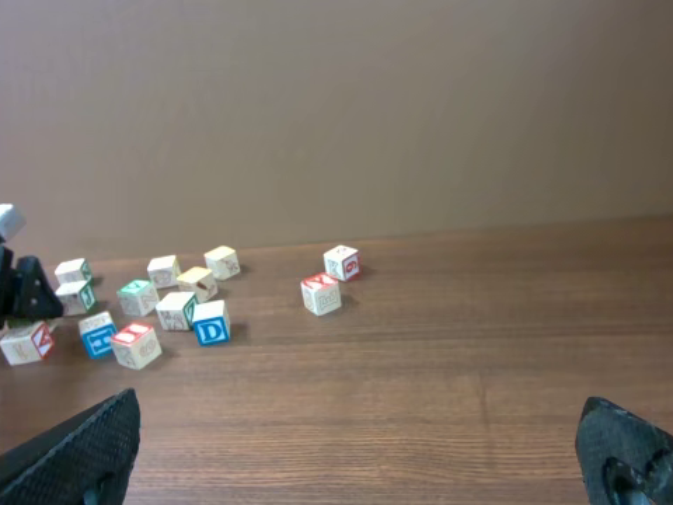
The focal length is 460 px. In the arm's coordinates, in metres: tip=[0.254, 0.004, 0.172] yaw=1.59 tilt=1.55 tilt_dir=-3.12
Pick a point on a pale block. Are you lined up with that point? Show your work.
Pale block: pixel (177, 303)
Where the gripper would land, going straight down: below the picture
Error right in the picture ≈ -0.204 m
Error up in the picture ≈ 0.325 m
Picture right, in the arm's axes = (cos(yaw), sin(yaw)) = (cos(1.59), sin(1.59)) = (-0.019, 1.000)
Picture up, in the arm's axes = (-sin(yaw), cos(yaw)) = (-1.000, -0.019)
Move = error right · picture right + error up · picture up = -0.204 · (-0.019, 1.000) + 0.325 · (-1.000, -0.019) = (-0.321, -0.210) m
Goal = tip + move = (0.254, 0.004) + (-0.321, -0.210) = (-0.067, -0.206) m
Distance to move = √((-0.321)² + (-0.210)²) = 0.384 m
Lined up (within 0.02 m)? 0.384 ≥ 0.02, so no
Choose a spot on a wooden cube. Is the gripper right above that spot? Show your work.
Wooden cube: pixel (133, 342)
Where the gripper would land, going straight down: below the picture
Error right in the picture ≈ -0.224 m
Error up in the picture ≈ 0.266 m
Picture right, in the arm's axes = (cos(yaw), sin(yaw)) = (cos(1.59), sin(1.59)) = (-0.019, 1.000)
Picture up, in the arm's axes = (-sin(yaw), cos(yaw)) = (-1.000, -0.019)
Move = error right · picture right + error up · picture up = -0.224 · (-0.019, 1.000) + 0.266 · (-1.000, -0.019) = (-0.262, -0.229) m
Goal = tip + move = (0.254, 0.004) + (-0.262, -0.229) = (-0.008, -0.225) m
Distance to move = √((-0.262)² + (-0.229)²) = 0.348 m
Lined up (within 0.02 m)? 0.348 ≥ 0.02, so no
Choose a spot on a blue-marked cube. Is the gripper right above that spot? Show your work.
Blue-marked cube: pixel (212, 316)
Where the gripper would land, going straight down: below the picture
Error right in the picture ≈ -0.158 m
Error up in the picture ≈ 0.296 m
Picture right, in the arm's axes = (cos(yaw), sin(yaw)) = (cos(1.59), sin(1.59)) = (-0.019, 1.000)
Picture up, in the arm's axes = (-sin(yaw), cos(yaw)) = (-1.000, -0.019)
Move = error right · picture right + error up · picture up = -0.158 · (-0.019, 1.000) + 0.296 · (-1.000, -0.019) = (-0.293, -0.164) m
Goal = tip + move = (0.254, 0.004) + (-0.293, -0.164) = (-0.039, -0.160) m
Distance to move = √((-0.293)² + (-0.164)²) = 0.336 m
Lined up (within 0.02 m)? 0.336 ≥ 0.02, so no
